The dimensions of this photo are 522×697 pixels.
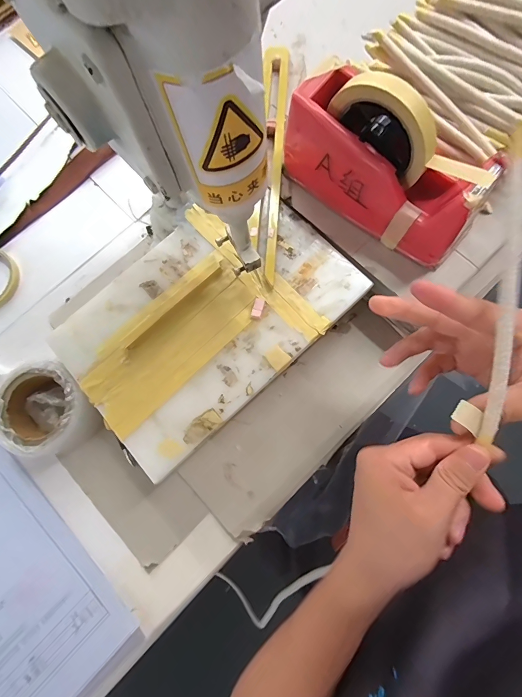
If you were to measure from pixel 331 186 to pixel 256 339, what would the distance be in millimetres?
174

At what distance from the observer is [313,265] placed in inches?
14.70

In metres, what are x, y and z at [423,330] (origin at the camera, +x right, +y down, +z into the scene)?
(0.131, -0.014, 0.279)

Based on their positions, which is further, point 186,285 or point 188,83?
point 186,285

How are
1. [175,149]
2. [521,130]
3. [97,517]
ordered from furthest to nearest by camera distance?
1. [97,517]
2. [521,130]
3. [175,149]

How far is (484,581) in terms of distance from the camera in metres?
0.256

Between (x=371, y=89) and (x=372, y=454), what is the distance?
0.280m

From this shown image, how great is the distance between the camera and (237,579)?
2.342 feet

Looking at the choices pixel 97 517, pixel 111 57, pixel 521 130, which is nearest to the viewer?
pixel 111 57

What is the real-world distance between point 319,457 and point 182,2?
1.235ft

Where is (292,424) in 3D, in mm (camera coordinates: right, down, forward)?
(36, 87, 400)

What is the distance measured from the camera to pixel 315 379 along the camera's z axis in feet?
1.341

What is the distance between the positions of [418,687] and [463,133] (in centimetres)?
44.7

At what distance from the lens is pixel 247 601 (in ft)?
2.309

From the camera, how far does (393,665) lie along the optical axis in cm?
24.4

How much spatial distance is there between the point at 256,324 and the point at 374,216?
0.529 ft

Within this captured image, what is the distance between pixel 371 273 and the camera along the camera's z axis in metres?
0.368

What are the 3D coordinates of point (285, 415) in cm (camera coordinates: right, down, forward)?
(2.8, 7.8, 40.2)

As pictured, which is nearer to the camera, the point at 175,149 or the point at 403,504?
the point at 175,149

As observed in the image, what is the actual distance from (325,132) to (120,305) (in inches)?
10.44

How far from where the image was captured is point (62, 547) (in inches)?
14.98

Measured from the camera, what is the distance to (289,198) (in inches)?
15.51

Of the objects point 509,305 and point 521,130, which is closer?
point 509,305
